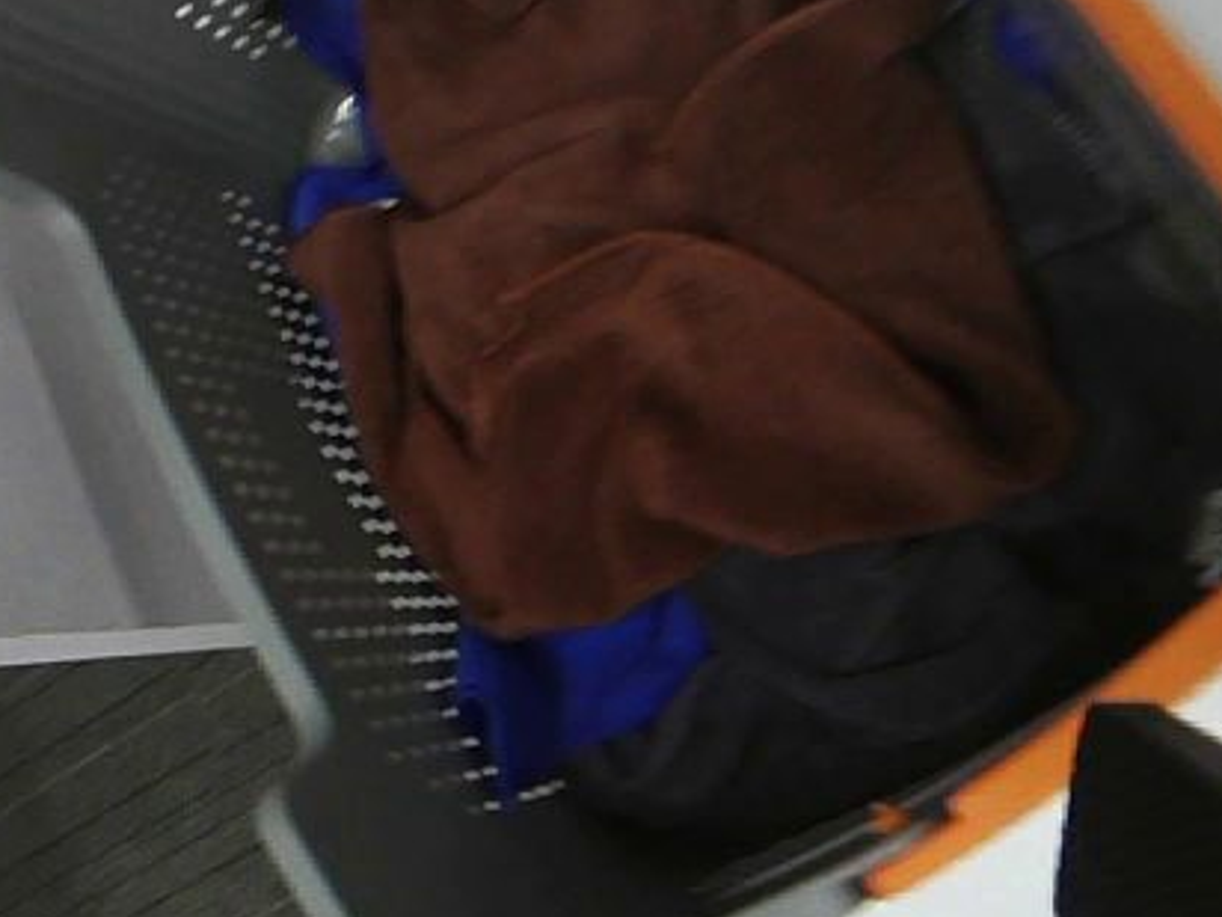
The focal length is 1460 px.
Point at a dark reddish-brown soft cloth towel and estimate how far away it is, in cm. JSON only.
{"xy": [683, 307], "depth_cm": 43.0}
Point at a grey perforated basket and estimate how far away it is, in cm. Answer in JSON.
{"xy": [105, 60], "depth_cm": 50.5}
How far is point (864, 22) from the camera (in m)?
0.384
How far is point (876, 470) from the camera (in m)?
0.395
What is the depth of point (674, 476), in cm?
41.9
